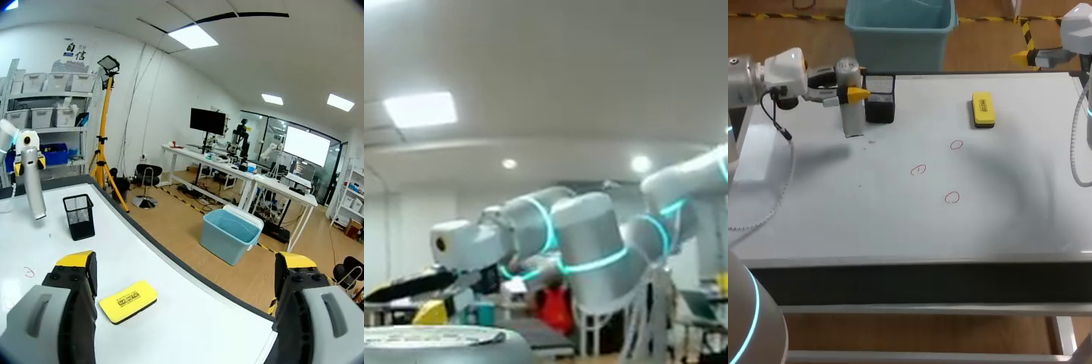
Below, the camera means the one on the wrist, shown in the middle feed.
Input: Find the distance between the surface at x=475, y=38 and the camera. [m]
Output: 2.419 m
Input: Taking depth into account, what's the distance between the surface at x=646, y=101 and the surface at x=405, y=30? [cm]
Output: 225.7 cm
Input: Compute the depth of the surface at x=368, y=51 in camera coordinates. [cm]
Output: 227.7 cm
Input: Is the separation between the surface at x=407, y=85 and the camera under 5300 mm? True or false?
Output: True
